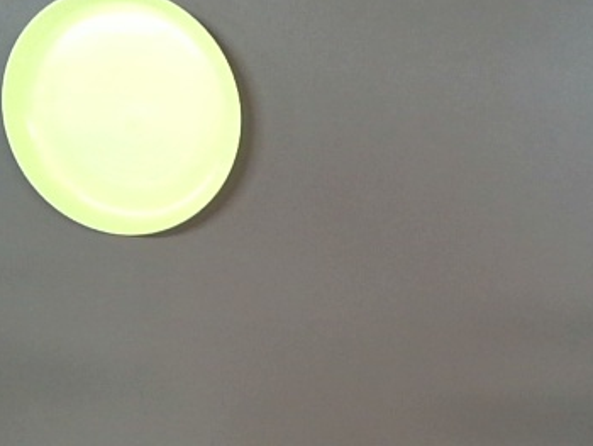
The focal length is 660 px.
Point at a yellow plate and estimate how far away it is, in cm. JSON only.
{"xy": [124, 111], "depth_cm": 51.4}
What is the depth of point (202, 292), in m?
0.555
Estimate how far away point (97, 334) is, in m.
0.567
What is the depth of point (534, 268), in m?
0.546
